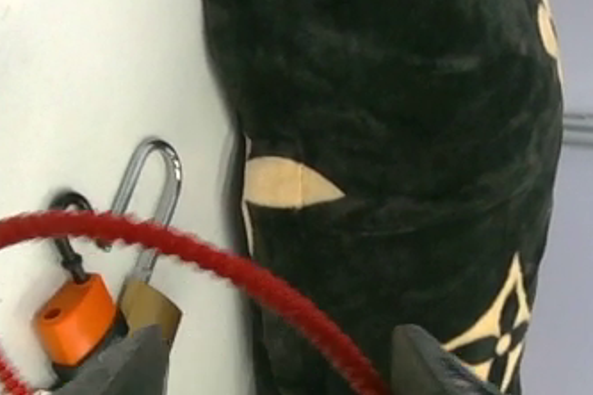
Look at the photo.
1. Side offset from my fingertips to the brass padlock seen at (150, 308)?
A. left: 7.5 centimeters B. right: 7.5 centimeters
A
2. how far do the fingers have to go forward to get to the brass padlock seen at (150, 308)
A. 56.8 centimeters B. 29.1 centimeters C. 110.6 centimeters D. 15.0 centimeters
D
